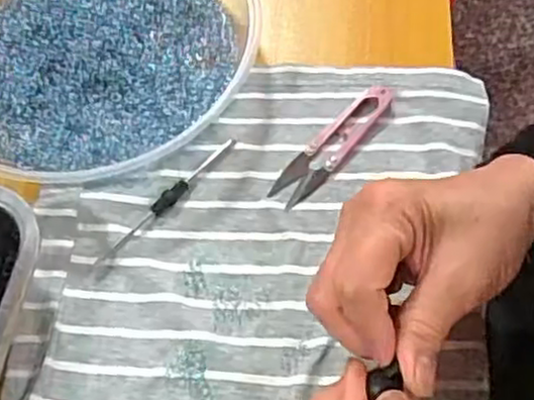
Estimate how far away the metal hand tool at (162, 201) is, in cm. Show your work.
Edge pixels: (94, 263), (235, 145)
Physical span across the line of sight ≈ 11.1 cm
Apparent span = √((235 − 94)² + (263 − 145)²) = 184 px
Focal length ≈ 700 px
Depth = focal length × physical span ÷ apparent span = 700 × 11.1 ÷ 184 = 42.2 cm
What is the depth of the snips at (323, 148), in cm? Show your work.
Edge pixels: (271, 198), (389, 87)
Physical span across the line of sight ≈ 10.2 cm
Apparent span = √((389 − 271)² + (198 − 87)²) = 162 px
Depth = focal length × physical span ÷ apparent span = 700 × 10.2 ÷ 162 = 44.1 cm
